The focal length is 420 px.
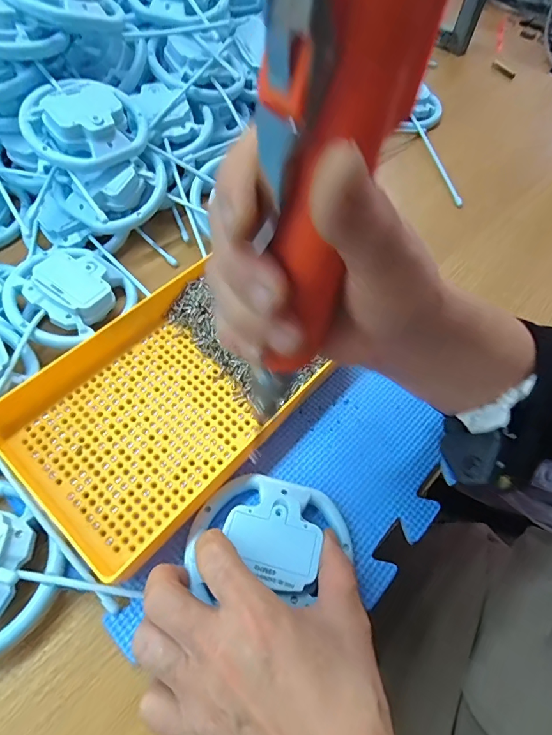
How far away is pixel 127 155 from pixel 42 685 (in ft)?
1.329

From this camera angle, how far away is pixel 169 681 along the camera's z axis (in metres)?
0.197

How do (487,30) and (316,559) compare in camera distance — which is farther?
(487,30)

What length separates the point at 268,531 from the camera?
256 mm

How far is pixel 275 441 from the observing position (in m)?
0.315

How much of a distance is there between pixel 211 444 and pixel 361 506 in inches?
4.59

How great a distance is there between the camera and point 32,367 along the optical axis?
0.337m

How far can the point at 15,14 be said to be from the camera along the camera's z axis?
1.181ft

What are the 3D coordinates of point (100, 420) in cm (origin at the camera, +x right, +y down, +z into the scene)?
(-13.0, 3.9, 30.9)

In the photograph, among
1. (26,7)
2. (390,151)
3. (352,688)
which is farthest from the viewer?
(390,151)

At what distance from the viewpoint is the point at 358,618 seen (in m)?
0.214

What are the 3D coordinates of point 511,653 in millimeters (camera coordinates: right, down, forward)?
(169, 205, 298)

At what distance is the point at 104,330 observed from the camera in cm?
32.4

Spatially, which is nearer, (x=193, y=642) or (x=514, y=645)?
(x=193, y=642)

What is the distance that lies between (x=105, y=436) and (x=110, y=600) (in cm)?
10.6

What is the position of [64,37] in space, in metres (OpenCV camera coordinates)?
(-0.196, -0.306, 0.385)

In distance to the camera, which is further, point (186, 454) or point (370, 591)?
point (186, 454)

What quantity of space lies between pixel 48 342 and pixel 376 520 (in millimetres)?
291

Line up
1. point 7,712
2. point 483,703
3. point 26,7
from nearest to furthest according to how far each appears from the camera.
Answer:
point 7,712
point 483,703
point 26,7

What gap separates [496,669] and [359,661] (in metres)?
0.178

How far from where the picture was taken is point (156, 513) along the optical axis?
0.276 m

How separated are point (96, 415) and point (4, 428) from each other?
2.40 inches

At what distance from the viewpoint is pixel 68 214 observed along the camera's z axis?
395 mm
